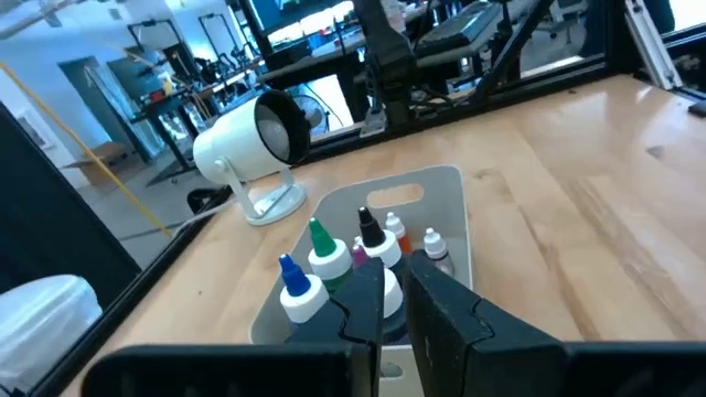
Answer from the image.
How much distance separates the camera from pixel [93, 271]?
A. 11.2 feet
B. 29.1 feet
C. 6.9 feet
D. 18.0 feet
C
What's the camera depth reading for pixel [137, 308]?
A. 1.6 feet
B. 2.5 feet
A
Looking from the camera, how much further away is pixel [95, 186] than pixel [426, 376]?
A. 7.2 feet
B. 15.5 feet
B
How far does pixel [143, 146] lie from the point of view of this shot?
A. 15.3 feet
B. 29.7 feet
A
In terms of distance from the camera, does pixel [200, 41] exceed pixel [110, 310]?
A. Yes
B. No
A
